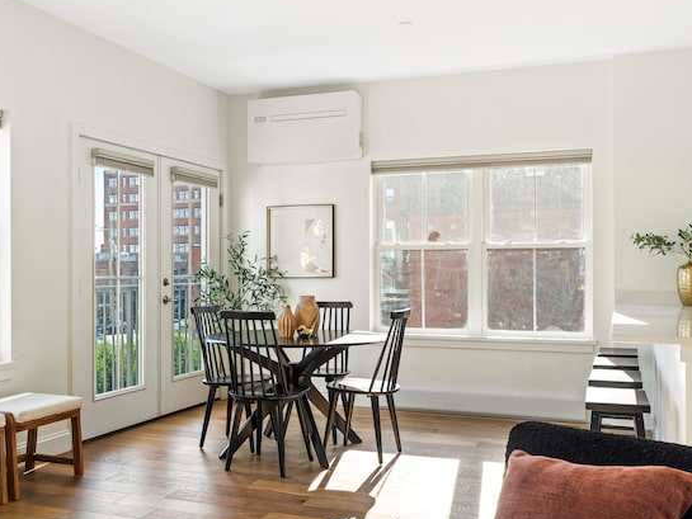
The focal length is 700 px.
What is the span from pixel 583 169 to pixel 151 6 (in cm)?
332

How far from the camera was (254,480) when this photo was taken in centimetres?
378

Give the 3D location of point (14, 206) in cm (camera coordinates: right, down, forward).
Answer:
(-192, -31, 404)

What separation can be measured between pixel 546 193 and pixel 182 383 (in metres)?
3.26

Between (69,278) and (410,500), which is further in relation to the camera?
(69,278)

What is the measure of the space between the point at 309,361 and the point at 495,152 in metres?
2.36

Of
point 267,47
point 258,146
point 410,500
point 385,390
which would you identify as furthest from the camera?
point 258,146

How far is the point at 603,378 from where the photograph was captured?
3.47 m

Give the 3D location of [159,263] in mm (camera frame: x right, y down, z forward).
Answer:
(-1416, 29, 5307)

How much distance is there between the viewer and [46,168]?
427 centimetres

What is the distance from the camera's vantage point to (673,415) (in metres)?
2.73

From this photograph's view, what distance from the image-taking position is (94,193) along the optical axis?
185 inches

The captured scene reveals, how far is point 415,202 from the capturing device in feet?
19.1

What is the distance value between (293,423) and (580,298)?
2.37 meters

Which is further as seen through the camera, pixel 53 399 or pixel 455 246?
pixel 455 246

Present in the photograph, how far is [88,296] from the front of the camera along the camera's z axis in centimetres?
461

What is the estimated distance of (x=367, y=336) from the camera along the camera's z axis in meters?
4.41

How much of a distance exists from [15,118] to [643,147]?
13.7 feet

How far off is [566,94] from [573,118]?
19cm

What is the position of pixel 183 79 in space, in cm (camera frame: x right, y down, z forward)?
(-132, -146, 565)

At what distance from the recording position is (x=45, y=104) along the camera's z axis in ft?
14.0

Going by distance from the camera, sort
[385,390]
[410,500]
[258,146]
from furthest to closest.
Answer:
[258,146] > [385,390] > [410,500]

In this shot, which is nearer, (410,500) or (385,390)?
(410,500)
